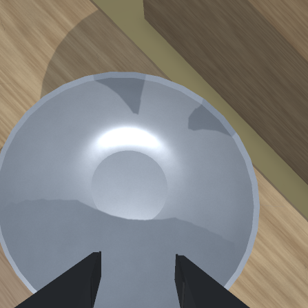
distant one of the point at [35, 253], the bowl at [126, 192] ... The bowl at [126, 192]
the point at [121, 158] z distance from camera ... 17.5 centimeters
the point at [174, 15] depth estimate ... 67.7 centimeters
lens-to-point at [288, 72] distance ... 49.3 centimeters
the point at [3, 158] depth ... 12.5 centimeters
lens-to-point at [231, 63] distance ... 64.2 centimeters
range to the point at [56, 171] ... 16.4 centimeters
spatial distance the bowl at [126, 192] to the point at [3, 158] ... 8.6 centimeters
